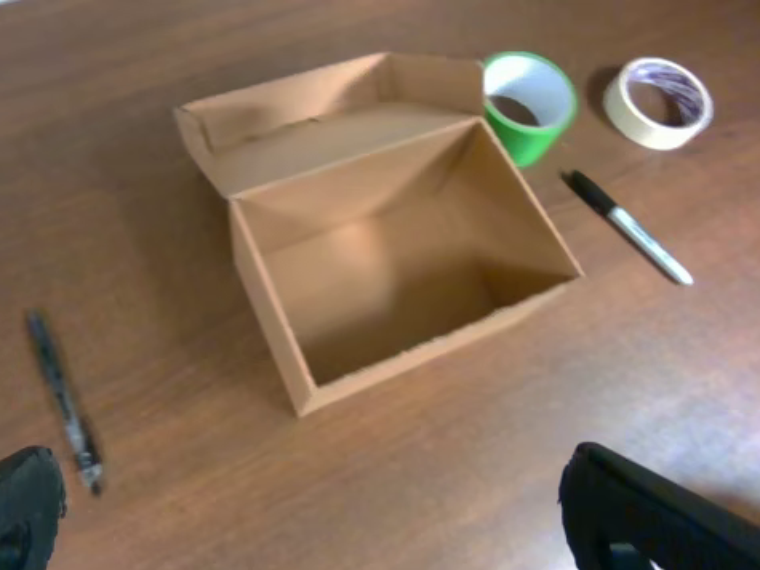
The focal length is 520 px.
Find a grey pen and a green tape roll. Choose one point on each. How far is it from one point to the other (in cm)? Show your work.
Grey pen: at (597, 199), depth ≈ 46.6 cm
Green tape roll: at (522, 79), depth ≈ 48.2 cm
Gap in the image plane ≈ 13.0 cm
Depth gap = 48.2 - 46.6 = 1.6 cm
Straight-line distance = √(gap in the image plane² + depth gap²) = √(13.0² + 1.6²) = 13.1 cm
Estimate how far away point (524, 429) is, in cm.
39.3
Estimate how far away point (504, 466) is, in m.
0.382
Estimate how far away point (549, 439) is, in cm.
39.3
